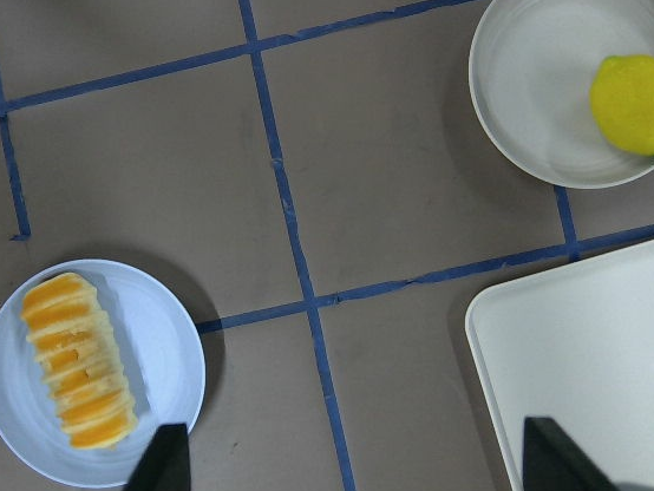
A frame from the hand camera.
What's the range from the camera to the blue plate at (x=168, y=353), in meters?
Estimated at 0.498 meters.
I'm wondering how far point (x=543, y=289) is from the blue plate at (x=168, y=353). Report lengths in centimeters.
Roughly 34.0 centimeters in a straight line.
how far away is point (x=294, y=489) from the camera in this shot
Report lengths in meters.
Its depth is about 0.500 meters.
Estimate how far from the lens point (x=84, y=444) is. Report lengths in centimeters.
I'd say 46.3 centimeters.
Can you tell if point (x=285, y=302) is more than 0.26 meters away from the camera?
Yes.
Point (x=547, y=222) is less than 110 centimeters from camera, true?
Yes.
